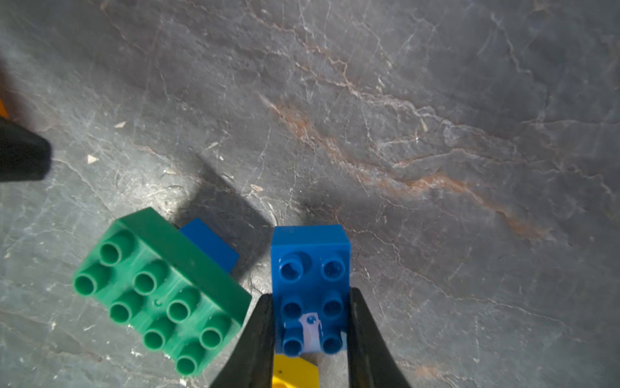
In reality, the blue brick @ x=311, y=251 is 3.1 cm wide.
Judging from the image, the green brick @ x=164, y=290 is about 6.1 cm long.
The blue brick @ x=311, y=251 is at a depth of 8.6 cm.
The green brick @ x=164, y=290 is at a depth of 8.6 cm.
